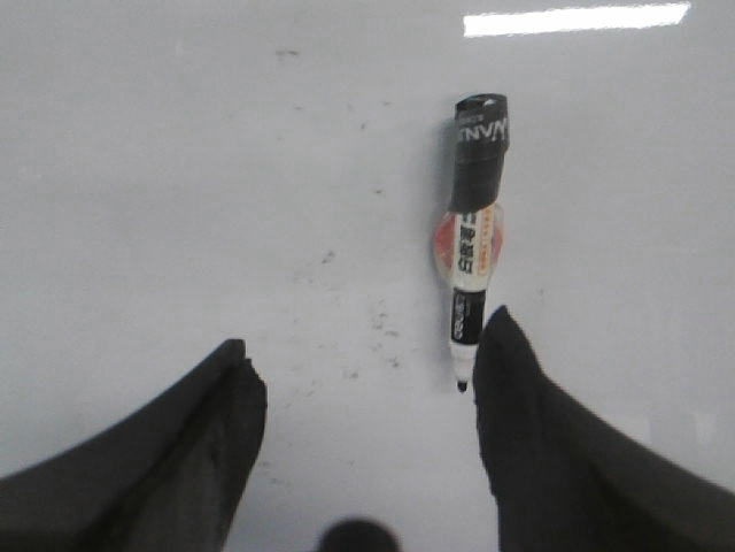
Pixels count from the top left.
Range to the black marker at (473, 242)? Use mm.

228 mm.

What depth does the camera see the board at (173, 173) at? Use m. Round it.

0.26 m.

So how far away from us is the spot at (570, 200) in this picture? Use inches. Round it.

10 in.

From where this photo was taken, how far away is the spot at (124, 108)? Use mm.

248 mm.

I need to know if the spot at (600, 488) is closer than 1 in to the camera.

No.

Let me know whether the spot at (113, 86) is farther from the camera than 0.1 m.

Yes.

